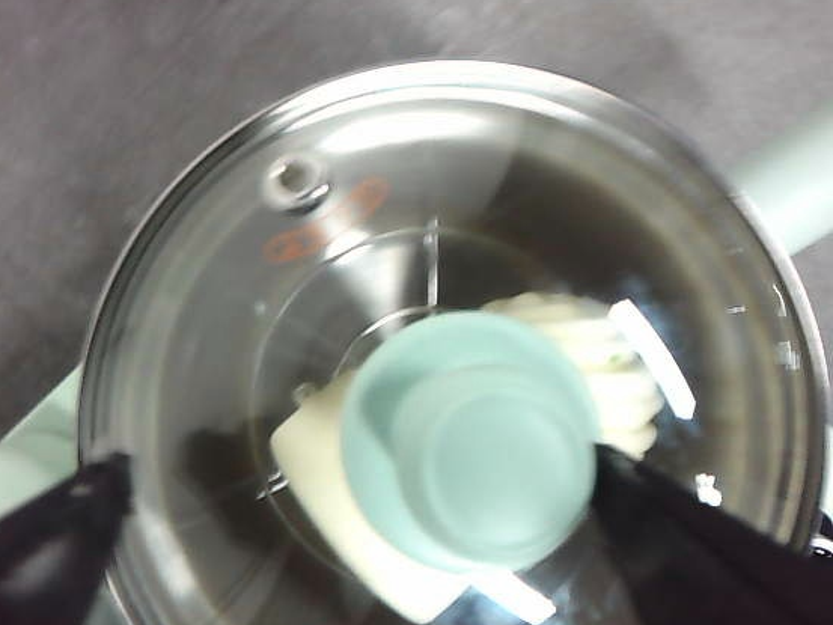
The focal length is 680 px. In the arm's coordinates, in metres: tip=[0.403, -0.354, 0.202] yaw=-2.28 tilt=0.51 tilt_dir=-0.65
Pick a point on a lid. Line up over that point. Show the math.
Lid: at (396, 198)
Spot straight below the gripper: (368, 468)
Gap right in the picture: about 0.006 m
Gap up in the picture: about 0.061 m
Picture right, in the arm's axes = (cos(yaw), sin(yaw)) = (cos(-2.28), sin(-2.28)) = (-0.651, -0.759)
Picture up, in the arm's axes = (-sin(yaw), cos(yaw)) = (0.759, -0.651)
Move = gap right * picture right + gap up * picture up = 0.006 * (-0.651, -0.759) + 0.061 * (0.759, -0.651) = (0.042, -0.044) m
Goal = tip + move = (0.403, -0.354) + (0.042, -0.044) = (0.445, -0.398) m
Length of the move = sqrt(0.042^2 + (-0.044)^2) = 0.061 m
Lined up already (within 0.02 m)? 0.061 >= 0.02, so no
